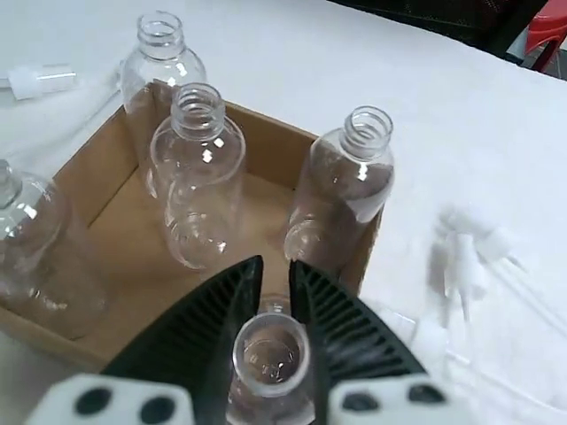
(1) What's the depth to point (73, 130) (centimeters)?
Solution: About 28.2cm from the camera.
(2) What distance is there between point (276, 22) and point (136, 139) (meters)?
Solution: About 0.229m.
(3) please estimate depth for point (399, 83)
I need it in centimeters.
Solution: About 37.2cm.
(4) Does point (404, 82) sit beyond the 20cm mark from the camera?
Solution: Yep.
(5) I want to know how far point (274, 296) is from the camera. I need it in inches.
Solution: Around 9.3in.
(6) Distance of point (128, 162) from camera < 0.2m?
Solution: Nope.
